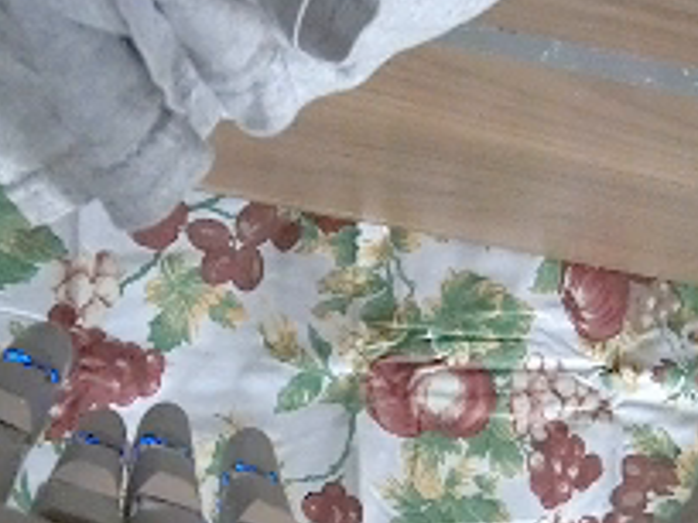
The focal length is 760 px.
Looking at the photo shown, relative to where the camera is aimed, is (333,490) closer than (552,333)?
Yes

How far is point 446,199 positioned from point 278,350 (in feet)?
0.507

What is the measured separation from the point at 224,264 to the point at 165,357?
75 mm

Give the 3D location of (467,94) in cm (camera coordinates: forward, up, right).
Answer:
(34.4, 6.4, 5.0)

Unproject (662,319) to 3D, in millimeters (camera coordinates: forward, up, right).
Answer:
(589, -45, 237)

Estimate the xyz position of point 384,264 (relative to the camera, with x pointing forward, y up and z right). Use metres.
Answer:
(0.546, -0.006, 0.024)

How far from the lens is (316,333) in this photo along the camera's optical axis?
0.533 metres

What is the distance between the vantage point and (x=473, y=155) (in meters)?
0.407

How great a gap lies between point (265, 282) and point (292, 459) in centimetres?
12.0

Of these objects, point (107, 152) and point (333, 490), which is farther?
point (333, 490)

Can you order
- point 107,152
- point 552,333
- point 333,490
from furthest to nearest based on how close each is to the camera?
point 552,333
point 333,490
point 107,152

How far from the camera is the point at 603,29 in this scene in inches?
11.25

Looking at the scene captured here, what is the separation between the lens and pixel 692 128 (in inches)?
13.66

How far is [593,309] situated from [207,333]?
11.30 inches

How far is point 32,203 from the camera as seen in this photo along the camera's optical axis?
0.250 metres

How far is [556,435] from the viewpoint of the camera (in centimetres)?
55.3

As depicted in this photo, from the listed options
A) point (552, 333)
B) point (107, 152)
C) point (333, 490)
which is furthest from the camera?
point (552, 333)

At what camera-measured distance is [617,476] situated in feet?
1.849

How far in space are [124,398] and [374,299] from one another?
185mm

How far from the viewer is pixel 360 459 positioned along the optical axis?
51.0 cm

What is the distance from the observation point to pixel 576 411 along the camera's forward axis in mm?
562

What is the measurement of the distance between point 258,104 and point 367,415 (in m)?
0.378
